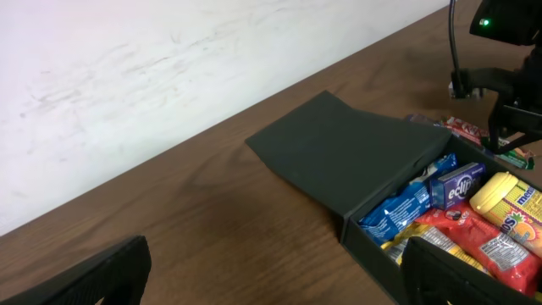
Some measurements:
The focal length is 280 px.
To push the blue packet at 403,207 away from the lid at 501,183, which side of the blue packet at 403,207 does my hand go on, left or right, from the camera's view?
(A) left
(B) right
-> (B)
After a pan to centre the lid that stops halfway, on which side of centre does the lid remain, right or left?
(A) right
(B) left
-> (A)
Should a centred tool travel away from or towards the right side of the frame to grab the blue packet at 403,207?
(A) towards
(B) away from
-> (A)
